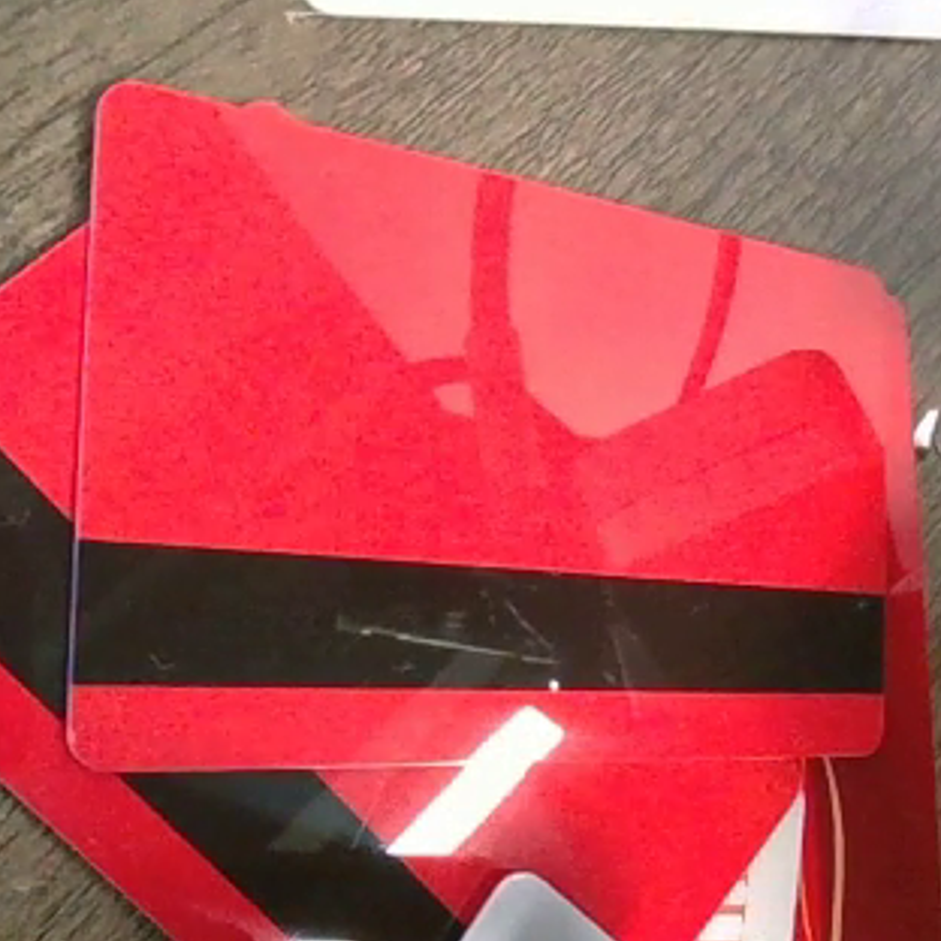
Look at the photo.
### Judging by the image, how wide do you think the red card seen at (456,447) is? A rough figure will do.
Maybe 5cm.

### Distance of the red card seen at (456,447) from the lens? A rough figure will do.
The depth is 11cm.

